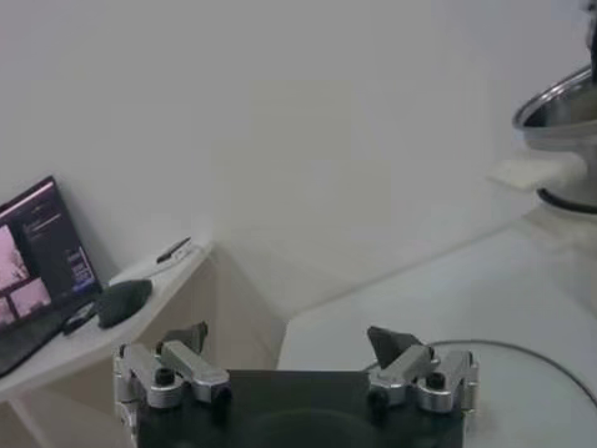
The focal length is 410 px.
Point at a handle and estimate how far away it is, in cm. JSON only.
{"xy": [527, 172], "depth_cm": 33.4}
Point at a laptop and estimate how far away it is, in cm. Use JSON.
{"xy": [19, 268], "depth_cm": 84.3}
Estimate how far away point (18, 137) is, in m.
0.789
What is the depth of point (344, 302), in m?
0.716
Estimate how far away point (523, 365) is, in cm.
40.9
